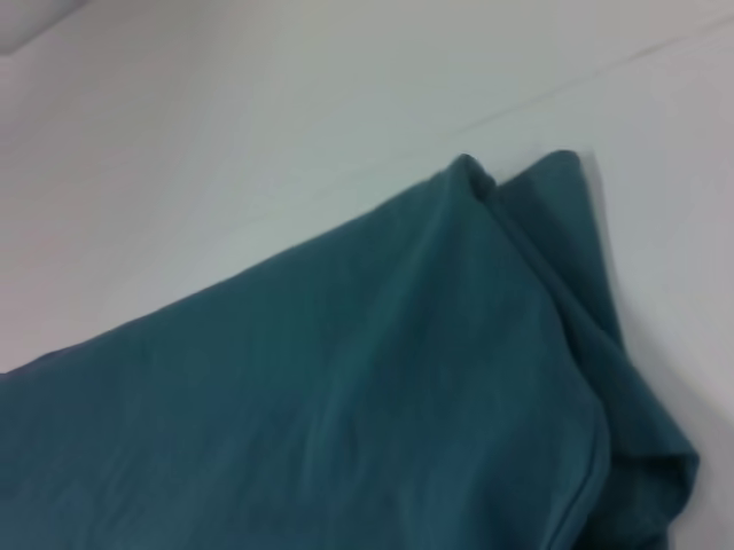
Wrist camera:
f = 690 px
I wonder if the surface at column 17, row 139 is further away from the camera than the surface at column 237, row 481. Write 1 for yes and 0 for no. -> 1
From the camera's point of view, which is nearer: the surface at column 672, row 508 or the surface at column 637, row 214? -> I'd say the surface at column 672, row 508.
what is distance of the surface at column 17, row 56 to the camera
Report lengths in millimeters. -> About 1024 millimeters from the camera.
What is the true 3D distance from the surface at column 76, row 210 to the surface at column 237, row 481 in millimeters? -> About 373 millimeters, straight-line.
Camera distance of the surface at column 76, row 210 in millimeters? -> 596 millimeters from the camera.
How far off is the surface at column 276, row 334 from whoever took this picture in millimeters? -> The surface at column 276, row 334 sits about 354 millimeters away.
